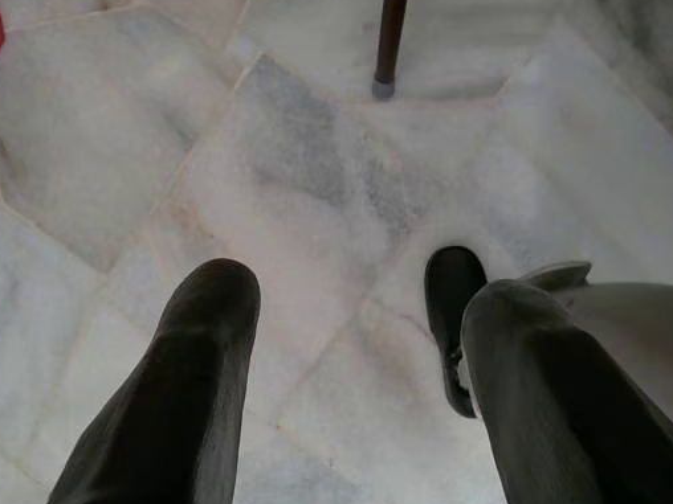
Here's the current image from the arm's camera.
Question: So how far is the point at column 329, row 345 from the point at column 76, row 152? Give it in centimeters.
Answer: 39.2 cm

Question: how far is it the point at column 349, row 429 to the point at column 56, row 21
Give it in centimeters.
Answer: 61.0 cm

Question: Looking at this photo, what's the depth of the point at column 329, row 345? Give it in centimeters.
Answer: 64.3 cm

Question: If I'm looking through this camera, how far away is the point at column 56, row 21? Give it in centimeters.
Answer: 65.9 cm

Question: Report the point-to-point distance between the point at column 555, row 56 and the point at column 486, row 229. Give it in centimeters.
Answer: 20.6 cm

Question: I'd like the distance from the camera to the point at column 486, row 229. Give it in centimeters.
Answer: 62.4 cm

